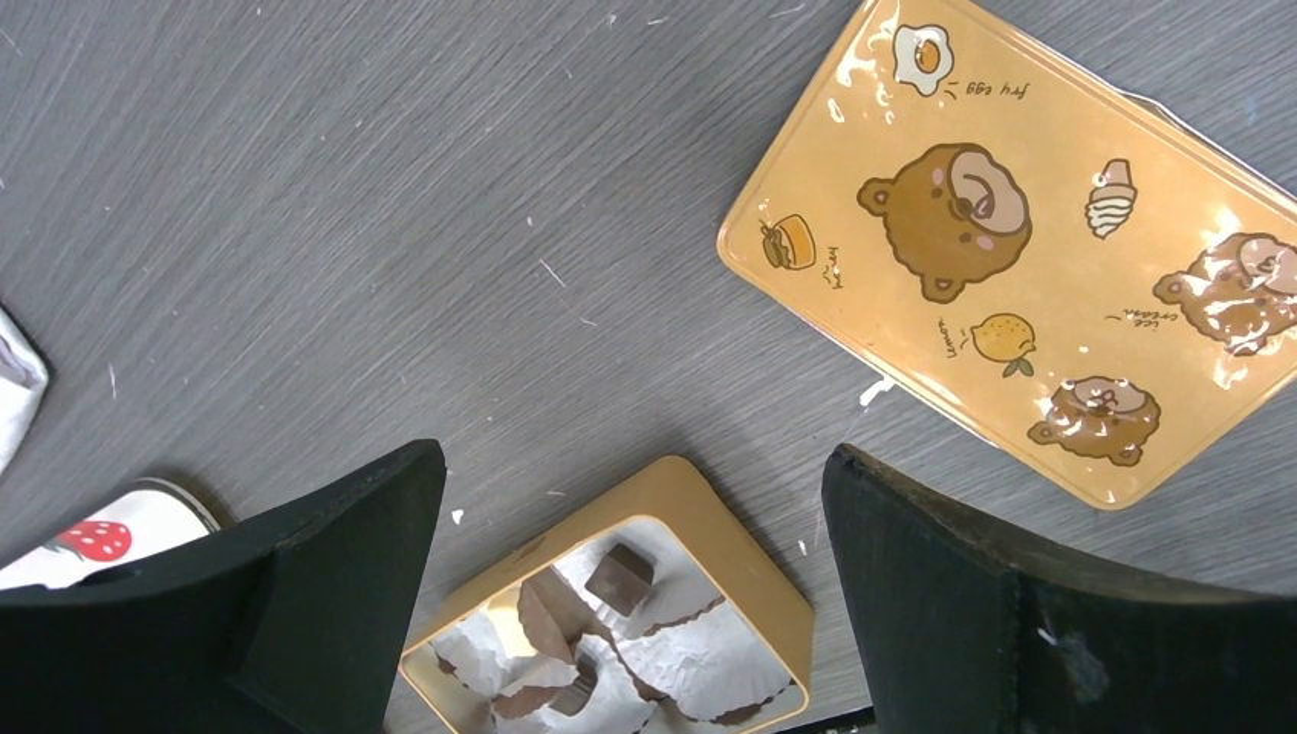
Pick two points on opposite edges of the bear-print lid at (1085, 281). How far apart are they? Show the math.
Physical size ≈ 18.8 cm
Edge pixels: (802, 100), (1267, 397)
Apparent size = √((1267 − 802)² + (397 − 100)²) = 552 px
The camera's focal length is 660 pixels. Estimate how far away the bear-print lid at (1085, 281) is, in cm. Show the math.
Distance from the camera = focal length × physical size / apparent size = 660 × 18.8 / 552 = 22.5 cm
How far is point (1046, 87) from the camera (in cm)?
20.9
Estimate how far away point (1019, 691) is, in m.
0.073
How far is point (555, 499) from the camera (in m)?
0.341
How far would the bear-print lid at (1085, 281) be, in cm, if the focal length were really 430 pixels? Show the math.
Distance from the camera = focal length × physical size / apparent size = 430 × 18.8 / 552 = 14.6 cm
